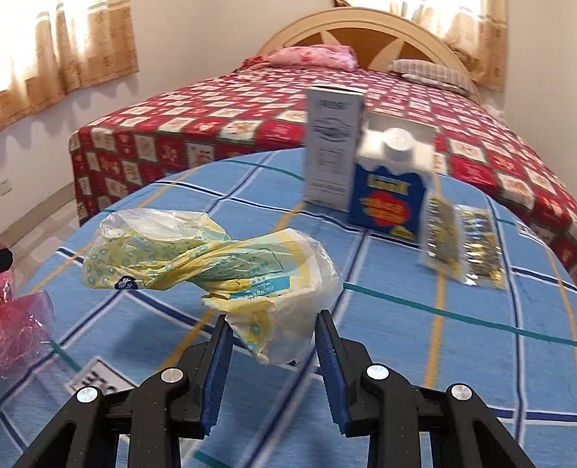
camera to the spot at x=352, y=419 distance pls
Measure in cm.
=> It's 6.1 cm away.
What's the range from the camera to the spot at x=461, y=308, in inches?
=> Depth: 7.9 in.
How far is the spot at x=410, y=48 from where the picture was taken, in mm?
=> Depth: 1785 mm.
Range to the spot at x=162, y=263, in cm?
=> About 14.0 cm from the camera.
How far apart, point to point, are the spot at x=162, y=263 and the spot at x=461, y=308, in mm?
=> Somewhere around 222 mm.
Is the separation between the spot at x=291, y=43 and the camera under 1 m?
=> No.
